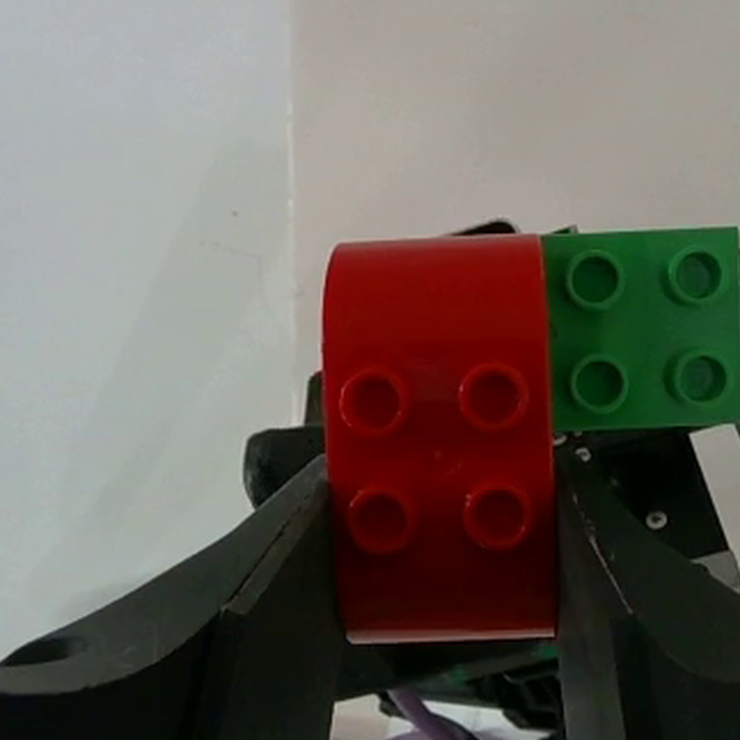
If I put my fingers on the right side of the red lego at [438, 395], from the camera's view, are they between the red lego at [438, 395] and the green brick at [642, 303]? Answer: yes
If the red lego at [438, 395] is towed to the left on screen, is it being pulled toward the green brick at [642, 303]? Answer: no
